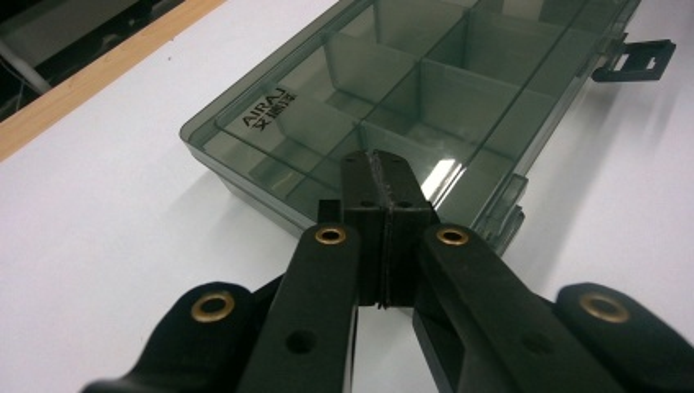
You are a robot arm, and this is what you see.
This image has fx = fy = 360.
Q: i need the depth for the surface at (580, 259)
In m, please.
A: 0.146 m
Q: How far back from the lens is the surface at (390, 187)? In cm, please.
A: 9.4 cm
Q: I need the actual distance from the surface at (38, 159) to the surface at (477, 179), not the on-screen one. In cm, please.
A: 28.7 cm
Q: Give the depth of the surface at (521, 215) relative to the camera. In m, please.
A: 0.128 m
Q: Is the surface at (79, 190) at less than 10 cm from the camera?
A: no
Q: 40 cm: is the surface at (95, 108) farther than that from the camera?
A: no
